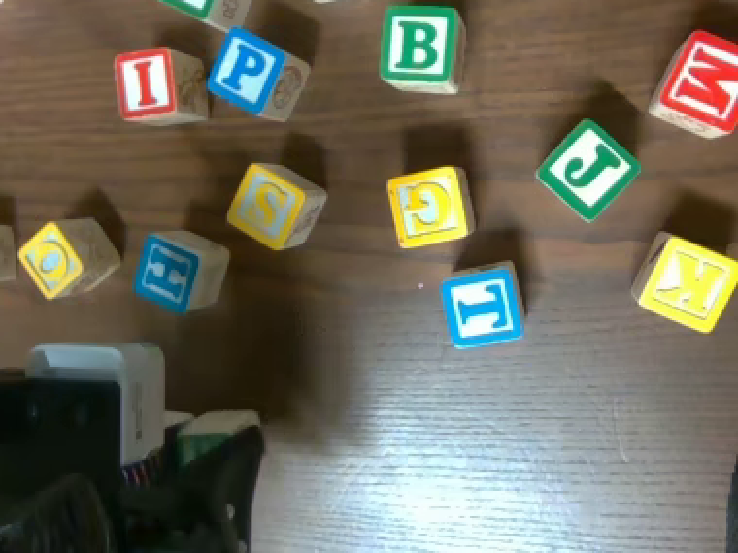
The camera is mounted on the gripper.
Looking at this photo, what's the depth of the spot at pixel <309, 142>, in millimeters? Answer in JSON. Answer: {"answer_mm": 307}
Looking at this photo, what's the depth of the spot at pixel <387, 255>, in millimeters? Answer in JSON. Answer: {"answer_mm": 303}
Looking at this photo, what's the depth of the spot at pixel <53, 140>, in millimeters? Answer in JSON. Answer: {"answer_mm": 348}
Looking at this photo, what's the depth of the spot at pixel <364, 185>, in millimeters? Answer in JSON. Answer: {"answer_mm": 302}
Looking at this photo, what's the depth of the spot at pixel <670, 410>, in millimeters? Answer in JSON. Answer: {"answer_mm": 275}
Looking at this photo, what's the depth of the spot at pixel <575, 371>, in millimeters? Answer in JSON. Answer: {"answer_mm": 285}
